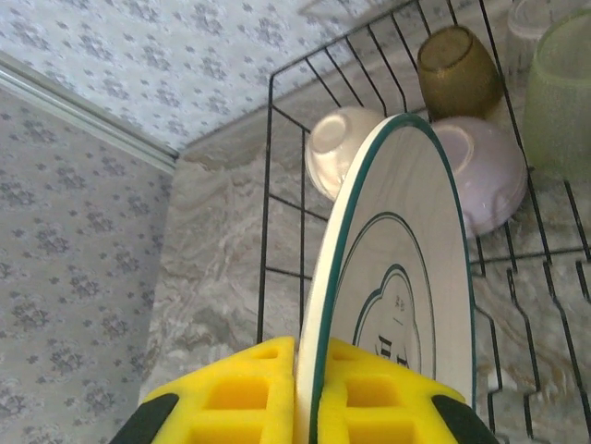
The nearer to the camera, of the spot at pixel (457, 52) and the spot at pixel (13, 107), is the spot at pixel (457, 52).
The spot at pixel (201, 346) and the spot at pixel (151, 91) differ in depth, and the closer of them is the spot at pixel (201, 346).
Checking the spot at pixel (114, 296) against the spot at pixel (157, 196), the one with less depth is the spot at pixel (114, 296).
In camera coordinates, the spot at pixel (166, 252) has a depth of 65.6 cm.
